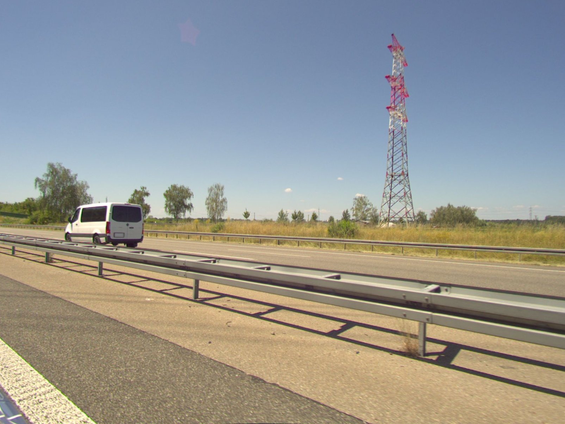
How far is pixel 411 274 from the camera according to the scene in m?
11.4

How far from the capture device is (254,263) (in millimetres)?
13551

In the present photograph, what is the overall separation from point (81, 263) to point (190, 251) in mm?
7498

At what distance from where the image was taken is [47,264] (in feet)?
36.1

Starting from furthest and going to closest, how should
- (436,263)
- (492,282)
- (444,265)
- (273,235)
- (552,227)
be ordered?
(273,235), (552,227), (436,263), (444,265), (492,282)

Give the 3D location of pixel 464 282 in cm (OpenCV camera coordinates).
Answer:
(501, 189, 998)

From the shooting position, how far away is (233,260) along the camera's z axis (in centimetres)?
1426

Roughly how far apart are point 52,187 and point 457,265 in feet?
282

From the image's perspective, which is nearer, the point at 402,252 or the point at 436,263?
the point at 436,263

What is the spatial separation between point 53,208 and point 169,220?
252 ft

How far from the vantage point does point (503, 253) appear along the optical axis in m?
20.7

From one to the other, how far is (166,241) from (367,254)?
11.7 metres

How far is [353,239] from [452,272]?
1412 cm

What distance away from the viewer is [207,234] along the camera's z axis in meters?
37.8

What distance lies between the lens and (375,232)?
28.8 metres

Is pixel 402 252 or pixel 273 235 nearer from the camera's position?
pixel 402 252

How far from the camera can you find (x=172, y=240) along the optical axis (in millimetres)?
16279

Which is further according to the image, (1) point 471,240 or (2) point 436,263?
(1) point 471,240

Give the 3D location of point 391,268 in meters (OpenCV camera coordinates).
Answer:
(3.94, 2.00, 13.04)

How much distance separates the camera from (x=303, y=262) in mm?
14328

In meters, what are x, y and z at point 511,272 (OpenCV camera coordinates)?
(8.37, 2.17, 13.35)

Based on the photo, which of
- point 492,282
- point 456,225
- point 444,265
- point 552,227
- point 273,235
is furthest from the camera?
point 273,235

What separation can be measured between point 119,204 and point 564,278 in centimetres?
1746
